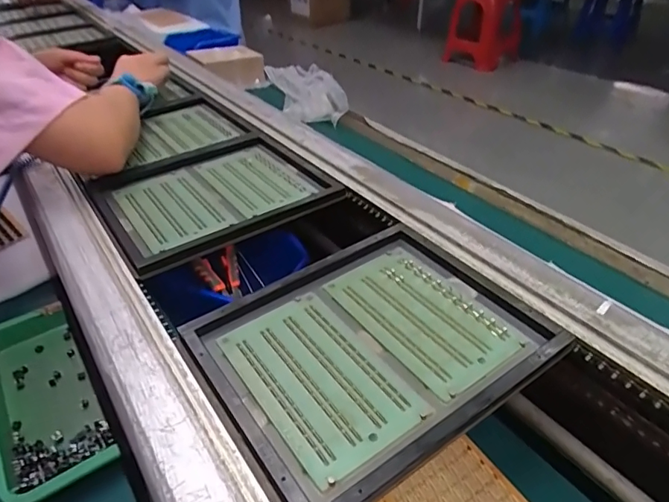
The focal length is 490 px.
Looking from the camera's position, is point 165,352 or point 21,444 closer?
point 165,352

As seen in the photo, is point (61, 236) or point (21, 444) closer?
point (21, 444)

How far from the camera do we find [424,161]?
71.1 centimetres

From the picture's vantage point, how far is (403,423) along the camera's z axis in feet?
0.983

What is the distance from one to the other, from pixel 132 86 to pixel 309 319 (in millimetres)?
464

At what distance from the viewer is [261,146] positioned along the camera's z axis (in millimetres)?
599

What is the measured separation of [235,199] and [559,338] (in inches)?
12.78

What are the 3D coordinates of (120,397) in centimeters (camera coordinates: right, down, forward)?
(-13.3, 9.1, 30.5)

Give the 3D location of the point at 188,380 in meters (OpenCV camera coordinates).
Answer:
(-0.096, 0.085, 0.321)

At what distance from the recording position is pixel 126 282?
39.6cm

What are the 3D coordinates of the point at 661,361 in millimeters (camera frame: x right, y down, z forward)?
(213, 72, 319)

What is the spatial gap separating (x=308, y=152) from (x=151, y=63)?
1.062 feet

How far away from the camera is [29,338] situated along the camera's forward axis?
1.629 ft

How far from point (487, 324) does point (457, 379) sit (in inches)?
2.27

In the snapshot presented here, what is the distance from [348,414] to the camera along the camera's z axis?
307 millimetres

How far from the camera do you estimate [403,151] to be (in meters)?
0.725

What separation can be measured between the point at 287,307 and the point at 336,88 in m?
0.570

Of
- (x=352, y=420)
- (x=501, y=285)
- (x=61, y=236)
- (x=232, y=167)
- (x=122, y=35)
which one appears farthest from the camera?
(x=122, y=35)

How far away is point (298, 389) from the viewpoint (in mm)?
323

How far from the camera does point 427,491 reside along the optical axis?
14.50 inches

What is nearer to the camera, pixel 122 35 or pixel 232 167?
pixel 232 167

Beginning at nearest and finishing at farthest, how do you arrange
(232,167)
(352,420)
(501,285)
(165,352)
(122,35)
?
(352,420) → (165,352) → (501,285) → (232,167) → (122,35)

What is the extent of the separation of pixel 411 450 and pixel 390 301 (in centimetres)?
13.3
